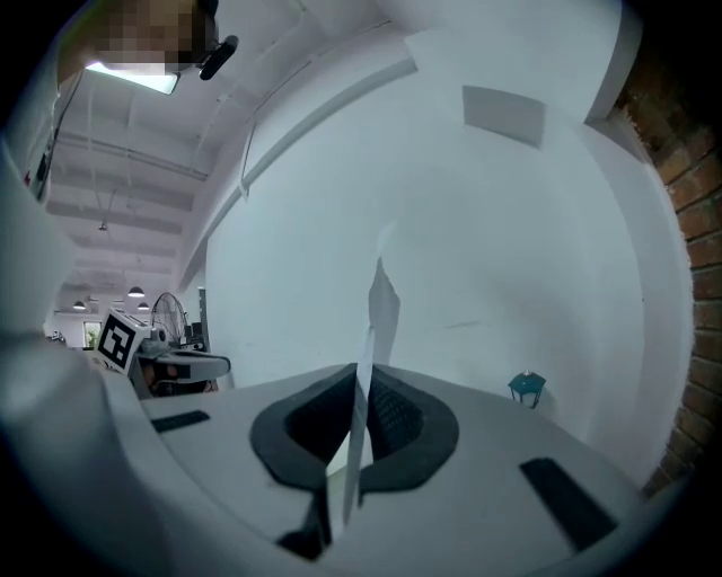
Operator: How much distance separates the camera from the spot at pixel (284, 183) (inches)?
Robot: 30
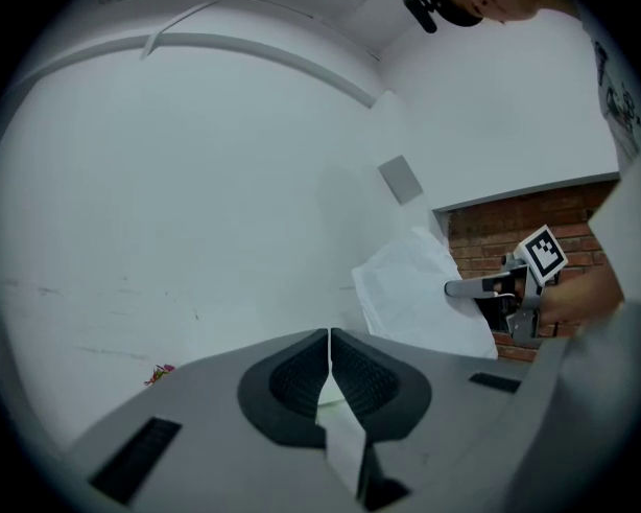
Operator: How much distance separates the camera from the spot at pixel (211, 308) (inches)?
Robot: 14
